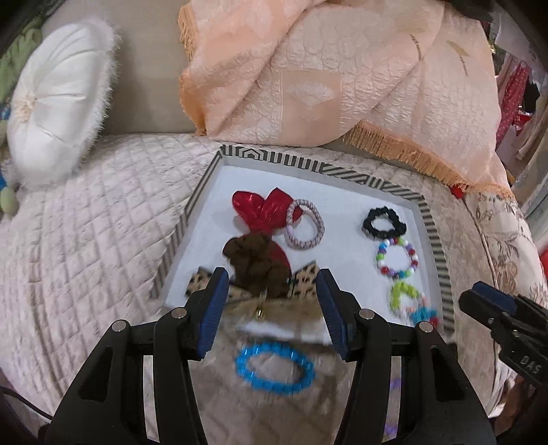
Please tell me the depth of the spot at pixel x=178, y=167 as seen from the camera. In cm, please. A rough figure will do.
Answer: About 30 cm from the camera.
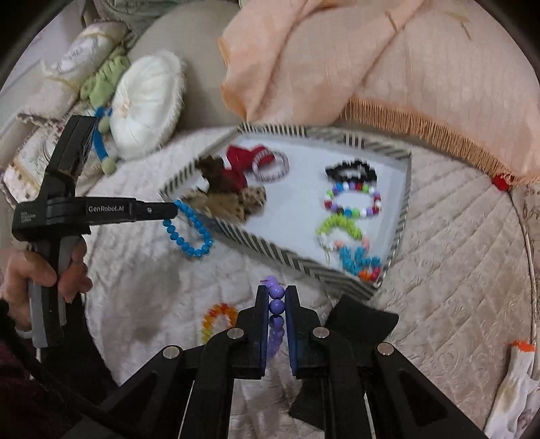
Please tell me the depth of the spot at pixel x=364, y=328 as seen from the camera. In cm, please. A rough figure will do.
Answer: About 14 cm from the camera.
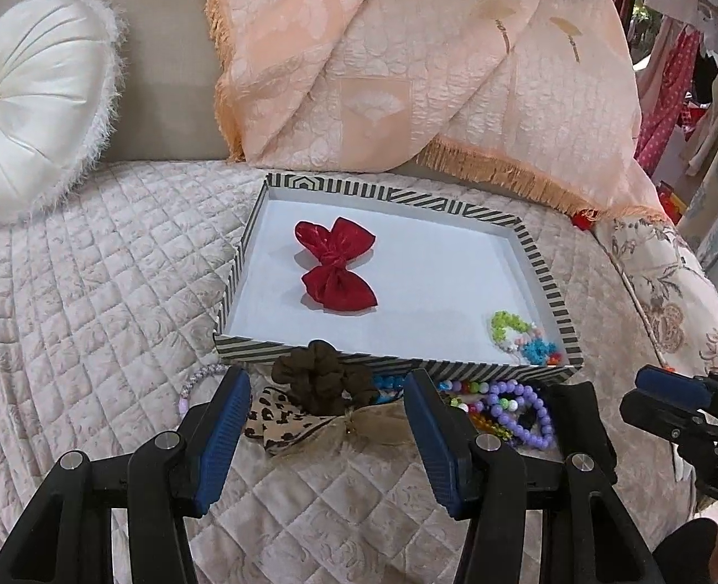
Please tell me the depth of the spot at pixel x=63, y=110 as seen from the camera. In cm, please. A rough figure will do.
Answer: About 25 cm from the camera.
